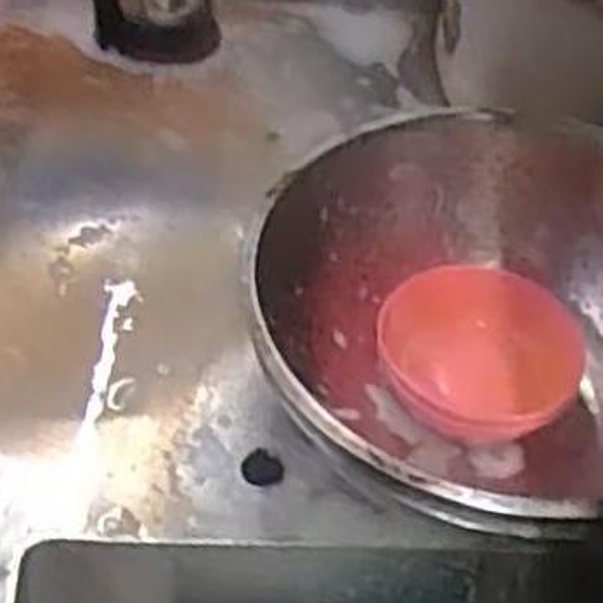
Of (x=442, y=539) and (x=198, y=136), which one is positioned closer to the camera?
(x=442, y=539)

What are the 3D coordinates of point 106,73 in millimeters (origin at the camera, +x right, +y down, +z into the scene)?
(-177, -206, 1045)

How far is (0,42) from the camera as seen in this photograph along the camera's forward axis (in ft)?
3.43

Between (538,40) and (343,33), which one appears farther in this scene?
(343,33)

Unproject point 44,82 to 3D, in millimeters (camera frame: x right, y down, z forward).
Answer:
(-230, -196, 1031)

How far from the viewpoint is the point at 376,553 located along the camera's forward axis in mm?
756

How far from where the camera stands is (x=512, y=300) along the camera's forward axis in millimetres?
833

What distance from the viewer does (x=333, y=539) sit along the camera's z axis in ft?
2.45

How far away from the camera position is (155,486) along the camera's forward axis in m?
0.77

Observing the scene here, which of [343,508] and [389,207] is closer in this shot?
[343,508]

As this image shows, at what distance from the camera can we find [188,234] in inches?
36.09

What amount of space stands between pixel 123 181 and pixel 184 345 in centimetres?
19.3

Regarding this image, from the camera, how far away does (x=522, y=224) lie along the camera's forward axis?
2.812 feet

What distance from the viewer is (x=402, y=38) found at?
3.690ft

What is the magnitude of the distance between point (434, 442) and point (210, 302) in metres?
0.20

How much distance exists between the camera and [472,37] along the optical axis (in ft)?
3.31

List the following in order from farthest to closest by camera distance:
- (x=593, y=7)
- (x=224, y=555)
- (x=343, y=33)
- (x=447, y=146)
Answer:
(x=343, y=33), (x=593, y=7), (x=447, y=146), (x=224, y=555)

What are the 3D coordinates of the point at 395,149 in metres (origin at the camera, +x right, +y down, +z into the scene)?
(0.068, -0.109, 0.837)

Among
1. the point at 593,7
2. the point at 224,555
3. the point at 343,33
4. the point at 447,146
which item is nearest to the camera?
the point at 224,555

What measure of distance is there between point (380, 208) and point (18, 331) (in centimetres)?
27.7

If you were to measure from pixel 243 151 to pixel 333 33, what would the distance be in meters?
0.19

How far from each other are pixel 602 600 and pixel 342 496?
0.20 m

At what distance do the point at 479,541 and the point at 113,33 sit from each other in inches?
22.21
